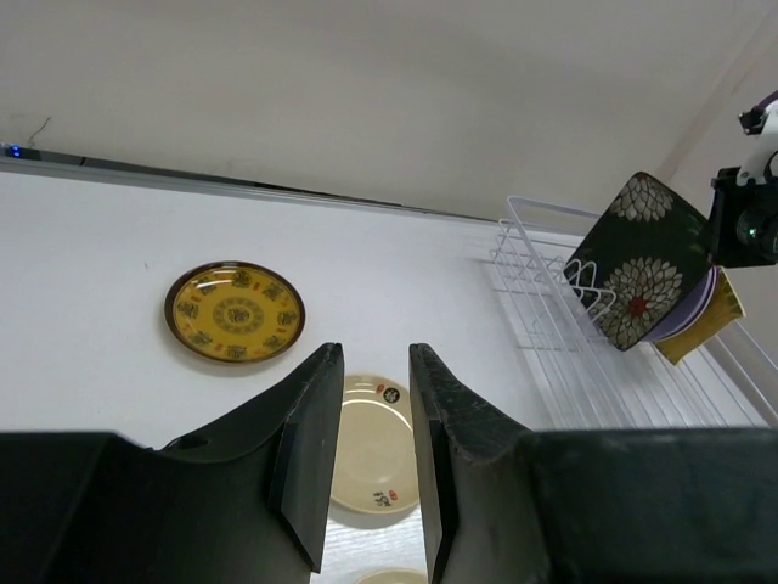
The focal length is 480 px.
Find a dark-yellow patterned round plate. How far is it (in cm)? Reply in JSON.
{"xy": [234, 310], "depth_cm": 51.8}
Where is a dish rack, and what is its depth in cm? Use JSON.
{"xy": [590, 383], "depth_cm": 64.5}
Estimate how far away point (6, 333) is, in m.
0.427
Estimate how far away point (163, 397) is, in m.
0.433
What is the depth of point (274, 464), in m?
0.068
